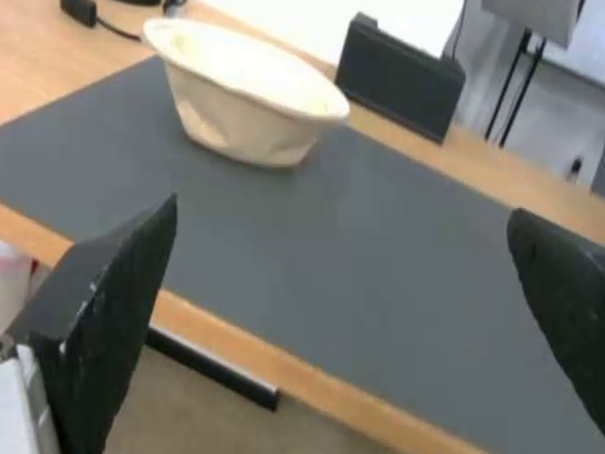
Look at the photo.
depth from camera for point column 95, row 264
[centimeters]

9.3

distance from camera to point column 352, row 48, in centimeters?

70.4

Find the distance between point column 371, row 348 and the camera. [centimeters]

32.8

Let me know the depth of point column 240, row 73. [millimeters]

491

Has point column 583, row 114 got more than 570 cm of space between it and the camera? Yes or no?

No.

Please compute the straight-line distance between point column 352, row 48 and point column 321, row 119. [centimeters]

33.0

